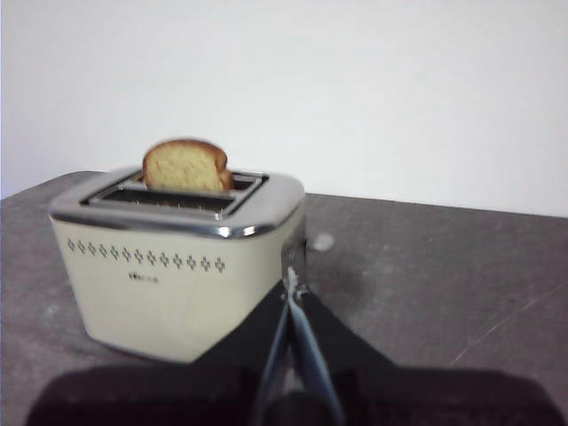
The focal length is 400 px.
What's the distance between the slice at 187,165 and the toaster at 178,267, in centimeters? 12.7 centimeters
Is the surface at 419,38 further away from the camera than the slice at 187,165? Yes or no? yes
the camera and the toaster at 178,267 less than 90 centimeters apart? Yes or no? yes
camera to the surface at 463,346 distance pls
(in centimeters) 44.9 centimeters
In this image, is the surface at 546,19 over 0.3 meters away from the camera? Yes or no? yes
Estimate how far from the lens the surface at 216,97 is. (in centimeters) 82.0 centimeters
